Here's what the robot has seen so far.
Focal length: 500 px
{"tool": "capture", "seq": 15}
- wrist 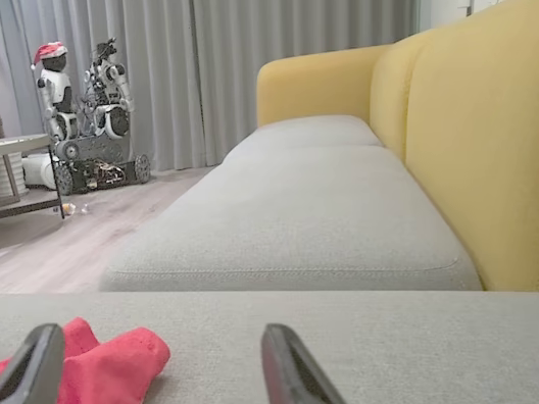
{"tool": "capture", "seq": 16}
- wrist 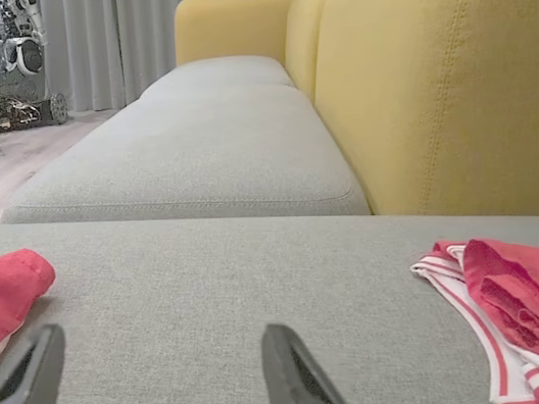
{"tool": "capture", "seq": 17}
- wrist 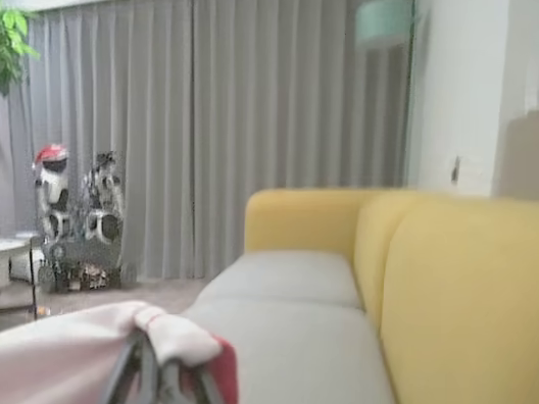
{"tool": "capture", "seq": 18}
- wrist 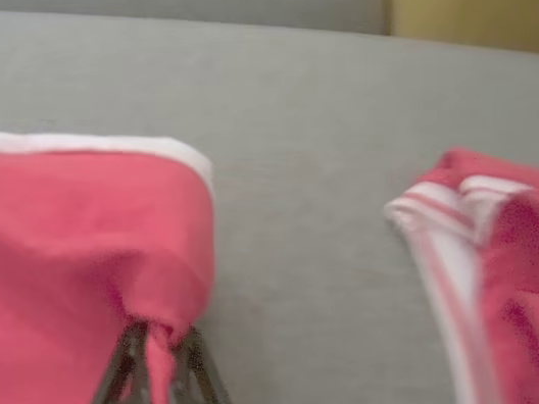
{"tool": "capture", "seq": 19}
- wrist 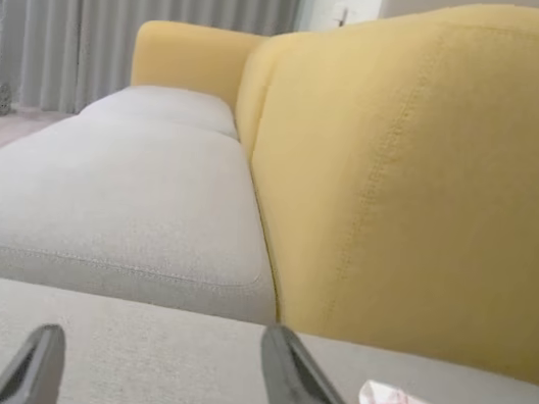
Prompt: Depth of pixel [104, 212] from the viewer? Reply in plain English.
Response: It's 0.69 metres away.

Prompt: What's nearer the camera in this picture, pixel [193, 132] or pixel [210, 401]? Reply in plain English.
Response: Pixel [210, 401] is nearer the lens.

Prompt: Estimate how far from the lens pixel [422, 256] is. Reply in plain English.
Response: 0.57 metres or so.

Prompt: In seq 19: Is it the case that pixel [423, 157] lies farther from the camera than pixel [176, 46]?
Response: no

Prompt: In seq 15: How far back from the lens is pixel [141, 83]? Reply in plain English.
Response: I'd estimate 3.96 metres.

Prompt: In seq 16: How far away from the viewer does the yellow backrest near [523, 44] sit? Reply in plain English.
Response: I'd say 0.62 metres.

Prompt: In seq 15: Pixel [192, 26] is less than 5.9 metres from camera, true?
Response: yes

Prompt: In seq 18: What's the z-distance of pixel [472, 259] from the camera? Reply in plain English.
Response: Approximately 0.20 metres.

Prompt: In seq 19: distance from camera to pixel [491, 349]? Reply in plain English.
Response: Pixel [491, 349] sits about 0.60 metres away.

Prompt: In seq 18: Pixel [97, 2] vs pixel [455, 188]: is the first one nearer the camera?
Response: no

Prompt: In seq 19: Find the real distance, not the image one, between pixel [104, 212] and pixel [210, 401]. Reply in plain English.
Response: About 0.44 metres.

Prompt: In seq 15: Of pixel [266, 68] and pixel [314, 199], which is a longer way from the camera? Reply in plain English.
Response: Pixel [266, 68] is the more distant one.

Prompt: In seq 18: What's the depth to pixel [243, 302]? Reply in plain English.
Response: Depth: 0.17 metres.

